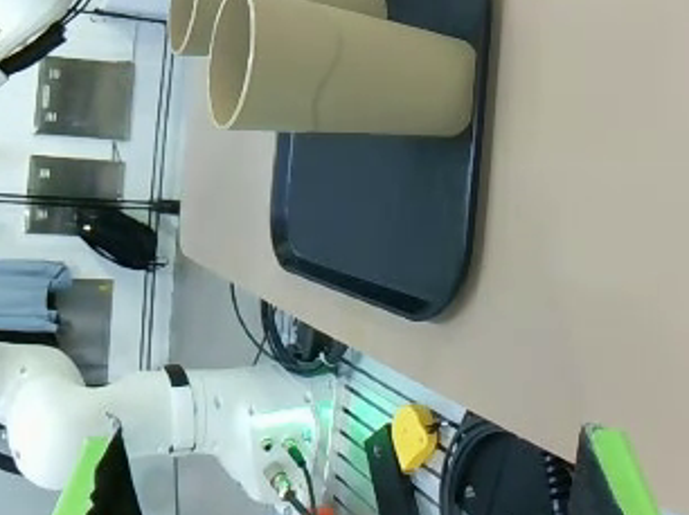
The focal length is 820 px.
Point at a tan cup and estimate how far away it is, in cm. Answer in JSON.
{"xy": [296, 66], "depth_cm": 44.4}
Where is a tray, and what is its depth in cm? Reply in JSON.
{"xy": [370, 212], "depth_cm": 63.8}
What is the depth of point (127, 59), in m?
4.275
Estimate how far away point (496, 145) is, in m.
0.495
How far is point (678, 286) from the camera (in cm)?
36.0
